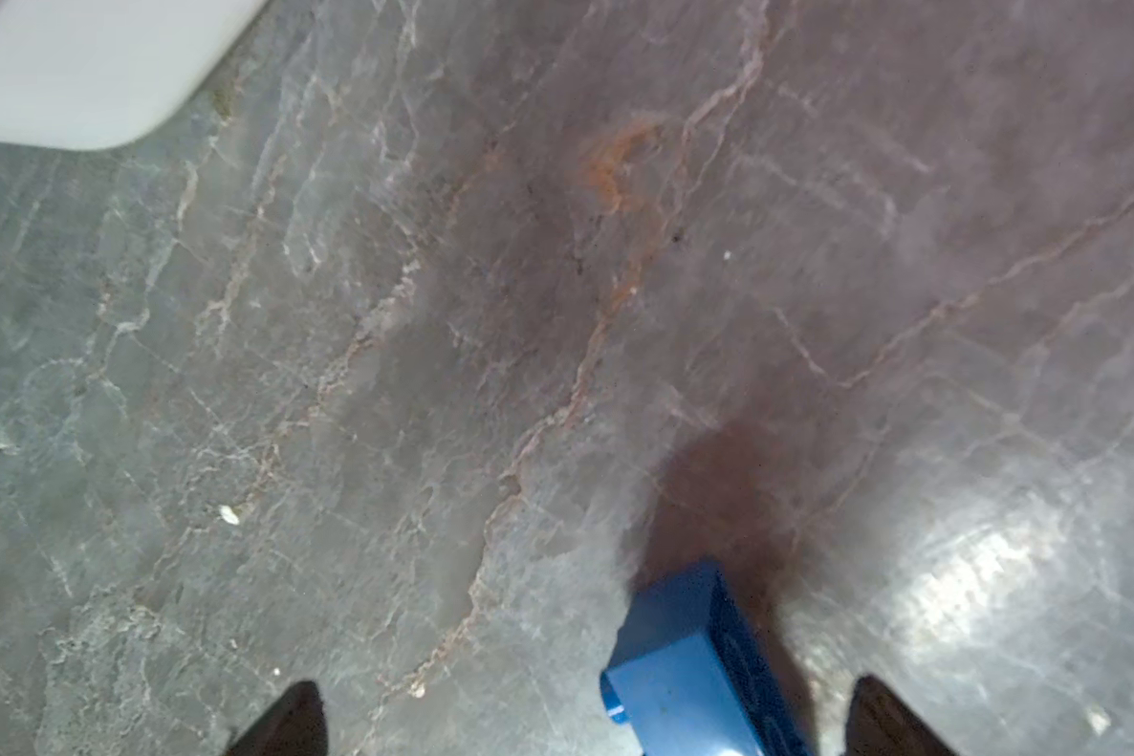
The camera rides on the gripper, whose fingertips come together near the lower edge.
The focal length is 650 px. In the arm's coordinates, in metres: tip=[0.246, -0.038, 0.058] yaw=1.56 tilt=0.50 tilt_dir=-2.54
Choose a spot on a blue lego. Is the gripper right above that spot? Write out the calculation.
Blue lego: pixel (723, 751)
Going straight down, the gripper lands at: (607, 646)
Error right in the image ~ 0.020 m
Error up in the image ~ -0.012 m
Image right, in the arm's axes = (cos(yaw), sin(yaw)) = (cos(1.56), sin(1.56)) = (0.011, 1.000)
Image up, in the arm's axes = (-sin(yaw), cos(yaw)) = (-1.000, 0.011)
Move = error right * image right + error up * image up = 0.020 * (0.011, 1.000) + (-0.012) * (-1.000, 0.011) = (0.012, 0.020) m
Target = tip + move = (0.246, -0.038) + (0.012, 0.020) = (0.258, -0.018) m
Length of the move = sqrt(0.012**2 + 0.020**2) = 0.023 m
Lined up (within 0.02 m)? 0.023 >= 0.02, so no
